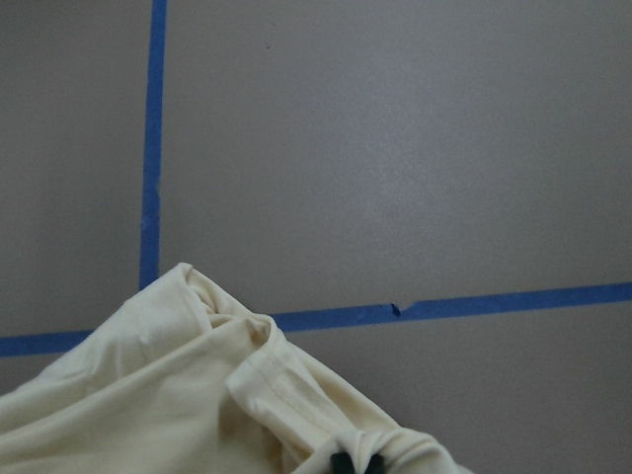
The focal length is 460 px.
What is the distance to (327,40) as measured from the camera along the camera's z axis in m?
0.308

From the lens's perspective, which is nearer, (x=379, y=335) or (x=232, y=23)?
(x=379, y=335)

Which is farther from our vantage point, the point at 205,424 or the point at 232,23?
the point at 232,23

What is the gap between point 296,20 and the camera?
31.5 cm

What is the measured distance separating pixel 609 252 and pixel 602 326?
0.044 m

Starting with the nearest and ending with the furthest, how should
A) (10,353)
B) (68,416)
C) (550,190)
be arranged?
1. (68,416)
2. (10,353)
3. (550,190)

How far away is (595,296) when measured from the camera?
0.798 feet

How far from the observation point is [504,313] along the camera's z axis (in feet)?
0.781

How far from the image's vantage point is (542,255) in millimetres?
251

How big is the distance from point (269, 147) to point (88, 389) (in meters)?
0.158

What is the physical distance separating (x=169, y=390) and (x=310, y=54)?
0.223 metres

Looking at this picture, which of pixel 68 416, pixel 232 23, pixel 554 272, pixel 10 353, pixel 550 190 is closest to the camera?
pixel 68 416

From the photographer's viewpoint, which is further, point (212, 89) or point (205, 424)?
point (212, 89)

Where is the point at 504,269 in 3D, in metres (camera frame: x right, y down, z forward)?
(0.101, 0.018, 0.247)

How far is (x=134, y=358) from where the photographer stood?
20.2 centimetres

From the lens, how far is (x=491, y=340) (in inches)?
9.14

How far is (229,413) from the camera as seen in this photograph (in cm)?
19.7

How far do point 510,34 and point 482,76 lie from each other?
0.046 metres

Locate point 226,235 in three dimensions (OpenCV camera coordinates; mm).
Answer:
(-50, 0, 250)

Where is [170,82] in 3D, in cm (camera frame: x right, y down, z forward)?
(-9.3, -9.7, 29.0)

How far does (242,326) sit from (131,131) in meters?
0.143

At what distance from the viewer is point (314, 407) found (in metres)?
0.186

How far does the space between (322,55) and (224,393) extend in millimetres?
219
